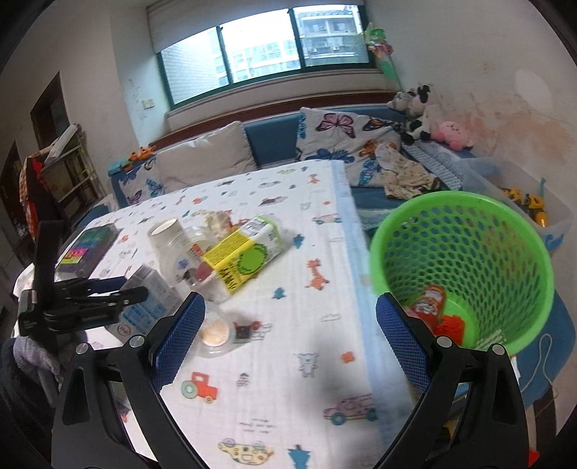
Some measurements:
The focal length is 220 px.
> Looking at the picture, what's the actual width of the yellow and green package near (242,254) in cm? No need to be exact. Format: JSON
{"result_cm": 6}
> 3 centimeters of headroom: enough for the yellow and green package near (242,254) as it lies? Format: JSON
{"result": false}
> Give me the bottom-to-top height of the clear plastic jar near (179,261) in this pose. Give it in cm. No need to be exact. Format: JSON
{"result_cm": 8}
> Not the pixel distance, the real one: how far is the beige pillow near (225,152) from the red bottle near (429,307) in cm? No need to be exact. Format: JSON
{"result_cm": 117}
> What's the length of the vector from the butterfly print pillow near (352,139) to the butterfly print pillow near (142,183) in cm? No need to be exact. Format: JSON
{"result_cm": 133}
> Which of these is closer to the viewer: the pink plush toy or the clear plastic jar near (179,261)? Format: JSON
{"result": "clear plastic jar"}
